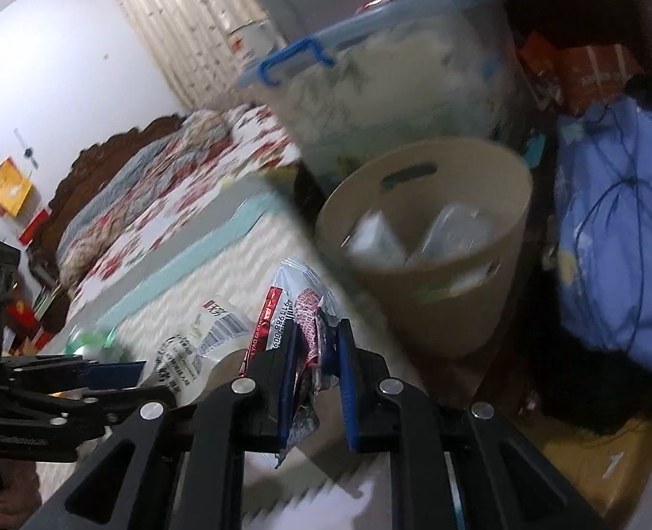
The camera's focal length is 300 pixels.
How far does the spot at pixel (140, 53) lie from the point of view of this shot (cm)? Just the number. 172.8
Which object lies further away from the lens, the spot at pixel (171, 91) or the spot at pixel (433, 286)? spot at pixel (171, 91)
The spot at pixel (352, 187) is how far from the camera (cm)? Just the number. 35.1
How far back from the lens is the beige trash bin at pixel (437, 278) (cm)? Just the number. 21.5
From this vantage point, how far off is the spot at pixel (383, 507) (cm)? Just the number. 9.6
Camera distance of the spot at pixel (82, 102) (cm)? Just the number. 155.0
